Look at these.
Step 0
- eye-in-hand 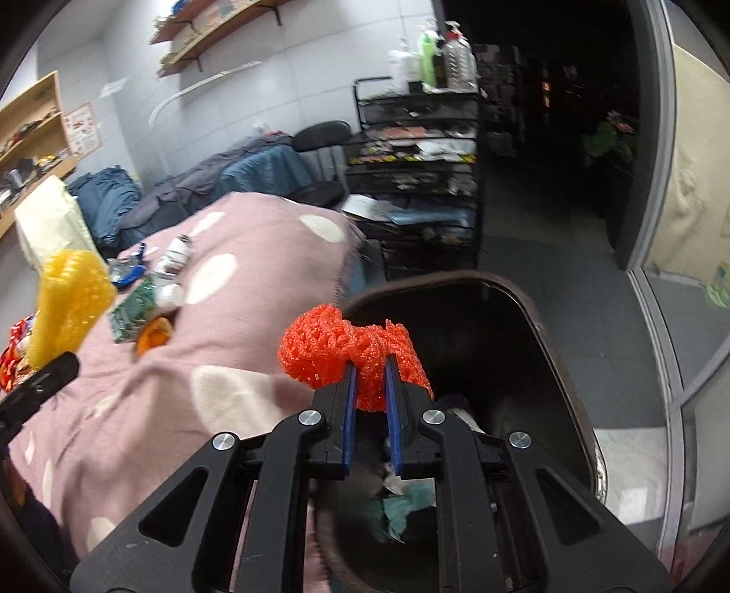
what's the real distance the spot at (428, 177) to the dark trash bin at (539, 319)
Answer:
Roughly 48.8 cm.
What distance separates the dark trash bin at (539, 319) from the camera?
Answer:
Roughly 23.1 cm.
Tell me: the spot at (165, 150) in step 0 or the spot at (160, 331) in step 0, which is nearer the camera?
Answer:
The spot at (160, 331) in step 0.
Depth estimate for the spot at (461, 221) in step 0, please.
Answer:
Roughly 70.9 cm.
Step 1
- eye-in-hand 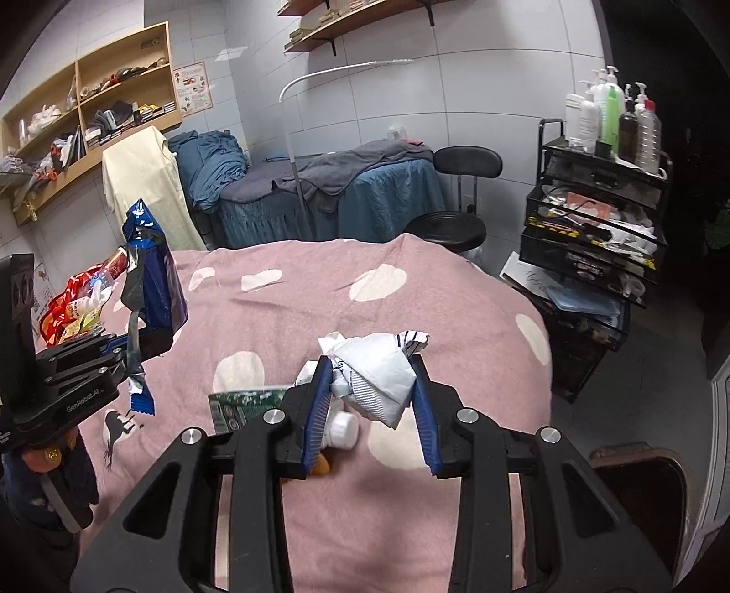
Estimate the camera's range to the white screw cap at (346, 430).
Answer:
Roughly 18.1 cm.
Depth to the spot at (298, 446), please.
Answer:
Roughly 6.9 cm.
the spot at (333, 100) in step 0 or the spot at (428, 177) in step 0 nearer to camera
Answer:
The spot at (428, 177) in step 0.
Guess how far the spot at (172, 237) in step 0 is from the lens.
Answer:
Roughly 42.3 cm.
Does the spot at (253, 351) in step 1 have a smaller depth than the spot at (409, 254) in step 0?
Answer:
Yes.
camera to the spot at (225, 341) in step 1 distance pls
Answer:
Roughly 30.5 cm.
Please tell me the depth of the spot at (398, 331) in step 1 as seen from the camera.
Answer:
Roughly 25.3 cm.
